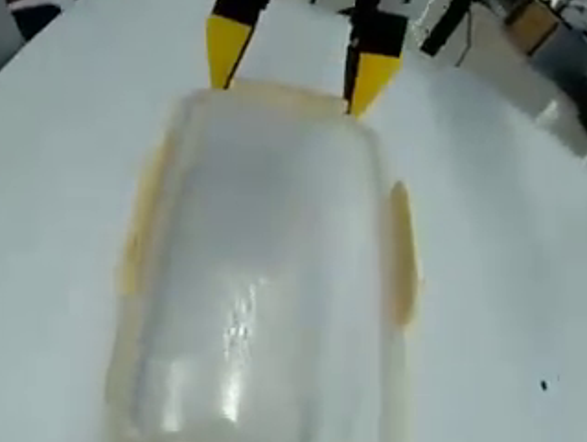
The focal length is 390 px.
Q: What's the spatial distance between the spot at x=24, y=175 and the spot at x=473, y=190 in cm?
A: 43.7 centimeters
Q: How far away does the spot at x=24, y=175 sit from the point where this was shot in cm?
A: 24.2 centimeters
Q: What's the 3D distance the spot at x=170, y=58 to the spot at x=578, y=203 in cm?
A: 65.7 centimeters
